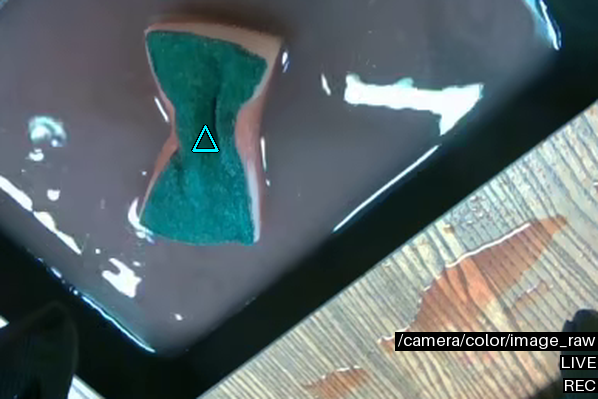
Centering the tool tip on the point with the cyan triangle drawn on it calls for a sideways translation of 2 inches to the left.
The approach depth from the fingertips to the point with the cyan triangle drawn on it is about 5 inches.
